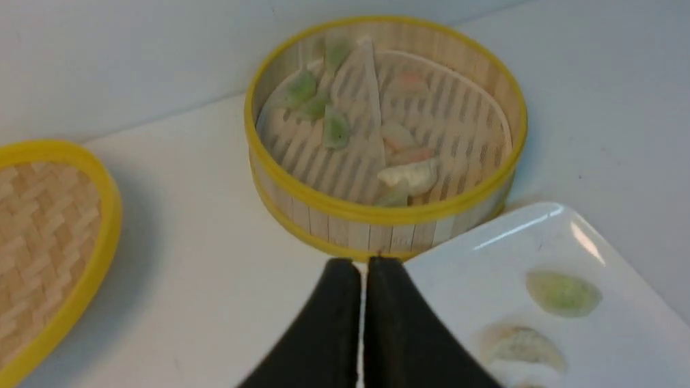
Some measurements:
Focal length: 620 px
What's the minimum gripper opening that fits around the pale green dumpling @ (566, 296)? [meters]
roughly 0.036 meters
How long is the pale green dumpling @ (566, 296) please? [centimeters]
Around 6.0 centimeters, longest side.
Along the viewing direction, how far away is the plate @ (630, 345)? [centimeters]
49.1 centimeters.
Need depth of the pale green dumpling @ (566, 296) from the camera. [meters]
Somewhere near 0.514 meters.
